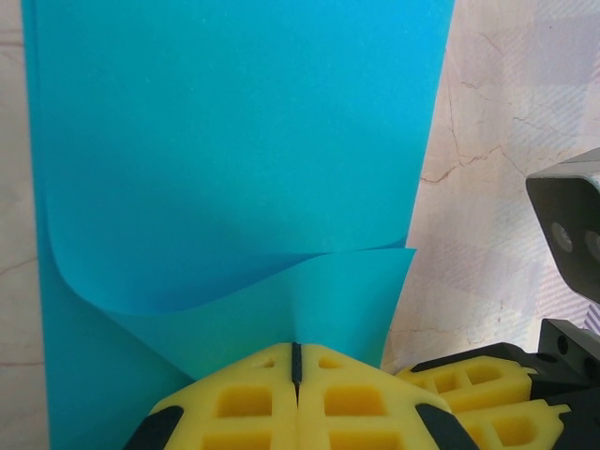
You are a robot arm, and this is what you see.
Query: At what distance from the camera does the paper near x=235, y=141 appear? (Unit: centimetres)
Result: Estimated at 7.0 centimetres.
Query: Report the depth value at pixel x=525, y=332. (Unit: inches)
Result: Somewhere near 10.4 inches.
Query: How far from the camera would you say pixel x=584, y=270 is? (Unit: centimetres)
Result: Roughly 11.4 centimetres.
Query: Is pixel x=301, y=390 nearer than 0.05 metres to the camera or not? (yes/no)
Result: no
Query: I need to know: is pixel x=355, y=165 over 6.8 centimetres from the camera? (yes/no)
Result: yes
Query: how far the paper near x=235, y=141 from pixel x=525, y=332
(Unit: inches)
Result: Looks like 11.1 inches.
